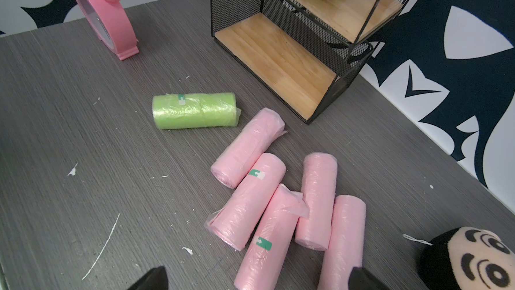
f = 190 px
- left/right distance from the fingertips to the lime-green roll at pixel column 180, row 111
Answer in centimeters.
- 13.3 cm left.
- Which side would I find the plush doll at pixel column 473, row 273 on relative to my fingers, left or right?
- Right.
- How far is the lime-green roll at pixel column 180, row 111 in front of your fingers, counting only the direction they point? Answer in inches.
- 9.9 in.
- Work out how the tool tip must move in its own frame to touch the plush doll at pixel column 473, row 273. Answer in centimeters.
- 25.8 cm right / 12.7 cm down / 9.7 cm forward.
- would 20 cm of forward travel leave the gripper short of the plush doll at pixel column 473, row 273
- No.
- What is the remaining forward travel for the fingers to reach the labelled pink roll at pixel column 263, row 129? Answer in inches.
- 9.7 in.
